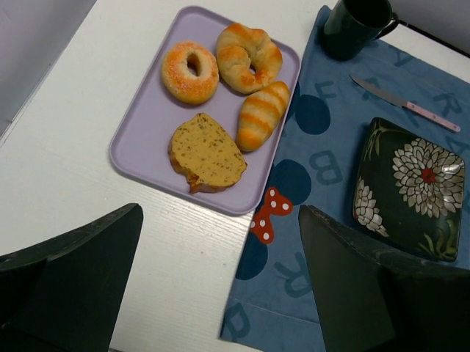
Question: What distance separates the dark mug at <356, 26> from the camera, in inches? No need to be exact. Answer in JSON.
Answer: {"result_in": 18}

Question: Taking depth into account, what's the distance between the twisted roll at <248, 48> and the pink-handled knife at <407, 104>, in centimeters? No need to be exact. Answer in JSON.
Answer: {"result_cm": 32}

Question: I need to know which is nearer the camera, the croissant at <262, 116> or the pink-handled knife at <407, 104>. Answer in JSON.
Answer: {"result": "croissant"}

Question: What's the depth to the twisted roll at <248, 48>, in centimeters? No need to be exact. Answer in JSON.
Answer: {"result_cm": 44}

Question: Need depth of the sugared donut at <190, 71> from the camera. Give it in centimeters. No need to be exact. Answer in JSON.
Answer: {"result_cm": 44}

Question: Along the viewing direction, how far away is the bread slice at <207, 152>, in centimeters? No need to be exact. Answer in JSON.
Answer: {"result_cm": 40}

